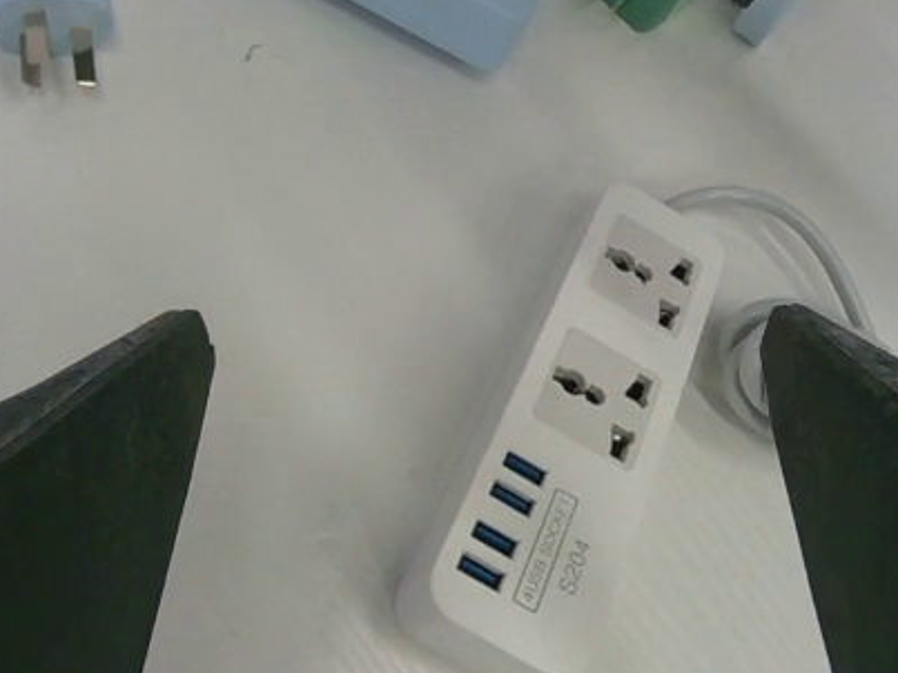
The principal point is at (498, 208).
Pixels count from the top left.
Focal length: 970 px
1. Please provide the camera-relative position of the white power strip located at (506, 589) as an (x, y, z) triple in cm, using the convention x right, y down, z forward.
(0.2, 9.8, 24.7)
